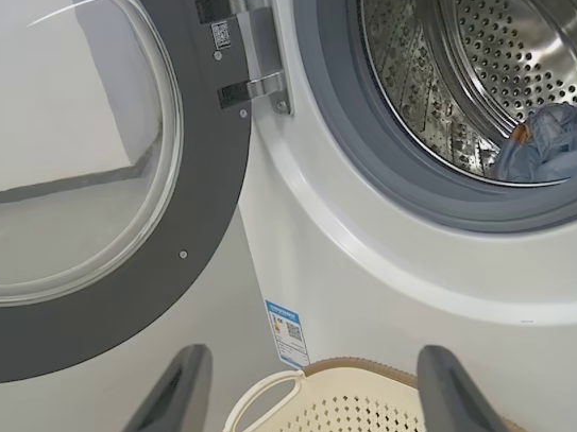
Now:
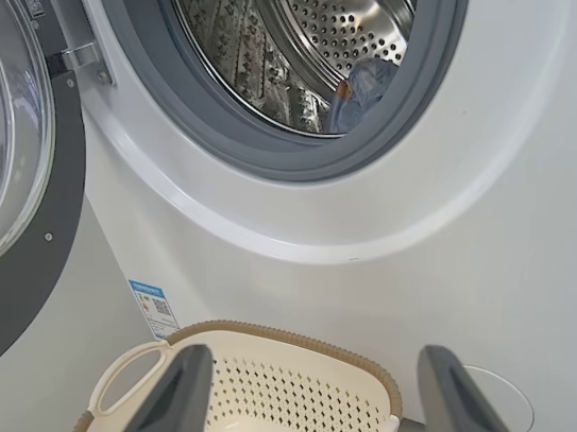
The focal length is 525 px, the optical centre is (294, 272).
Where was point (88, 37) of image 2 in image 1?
[275, 67]
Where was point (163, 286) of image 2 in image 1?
[298, 310]
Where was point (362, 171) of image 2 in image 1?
[552, 230]
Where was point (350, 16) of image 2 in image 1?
[528, 53]
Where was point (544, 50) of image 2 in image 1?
out of view
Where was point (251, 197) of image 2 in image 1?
[413, 239]
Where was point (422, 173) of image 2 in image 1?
out of view
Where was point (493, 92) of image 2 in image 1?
out of view
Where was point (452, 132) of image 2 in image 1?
out of view
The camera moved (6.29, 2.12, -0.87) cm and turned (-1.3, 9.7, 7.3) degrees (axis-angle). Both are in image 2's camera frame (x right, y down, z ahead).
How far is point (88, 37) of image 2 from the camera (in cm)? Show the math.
Match in image 1: (275, 67)
Lens distortion: small
With the camera's turn undone = (275, 67) rotated by (1.3, -9.7, -7.3) degrees = (156, 58)
Parallax in x = 156 − 88 = 68 px
Pixels from centre = 156 − 294 = -138 px
Depth = (focal length × move right − pixels from centre × move ahead) / parallax = (525 × 6.29 − (-138) × (-0.87)) / 68 = (3302.25 − 120.06) / 68 = 3182.19 / 68 = 46.8 cm
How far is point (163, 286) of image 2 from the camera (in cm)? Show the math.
Match in image 1: (298, 310)
Lens distortion: small
With the camera's turn undone = (298, 310) rotated by (1.3, -9.7, -7.3) degrees = (213, 303)
Parallax in x = 213 − 163 = 50 px
Pixels from centre = 213 − 294 = -81 px
Depth = (focal length × move right − pixels from centre × move ahead) / parallax = (525 × 6.29 − (-81) × (-0.87)) / 50 = (3302.25 − 70.47) / 50 = 3231.78 / 50 = 64.6 cm
